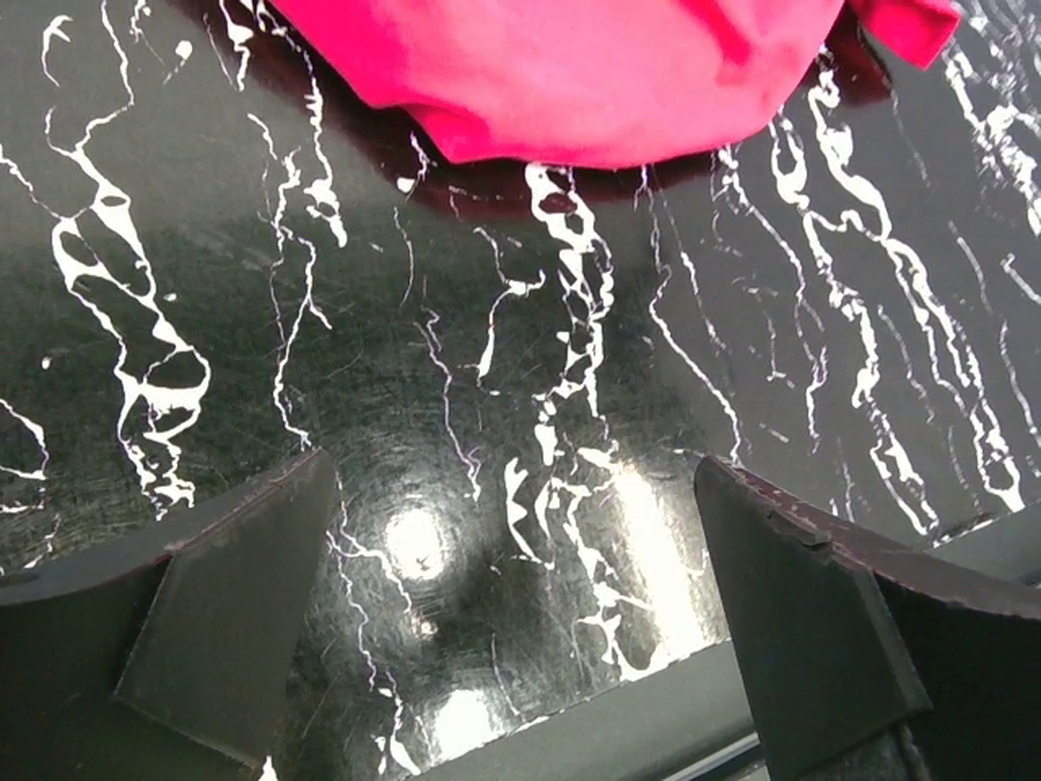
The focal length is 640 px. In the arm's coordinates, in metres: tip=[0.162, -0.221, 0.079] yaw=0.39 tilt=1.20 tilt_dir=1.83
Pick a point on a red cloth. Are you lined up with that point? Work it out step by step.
Red cloth: at (573, 82)
Where the gripper would land if it went straight down: (447, 513)
Offset right in the picture ≈ 0.032 m
Offset up in the picture ≈ 0.160 m
Picture right, in the arm's axes = (cos(yaw), sin(yaw)) = (cos(0.39), sin(0.39)) = (0.925, 0.380)
Picture up, in the arm's axes = (-sin(yaw), cos(yaw)) = (-0.380, 0.925)
Move = offset right · picture right + offset up · picture up = 0.032 · (0.925, 0.380) + 0.160 · (-0.380, 0.925) = (-0.031, 0.160) m
Goal = tip + move = (0.162, -0.221) + (-0.031, 0.160) = (0.131, -0.061) m
Length of the move = √((-0.031)² + 0.160²) = 0.163 m
Lined up (within 0.02 m)? 0.163 ≥ 0.02, so no
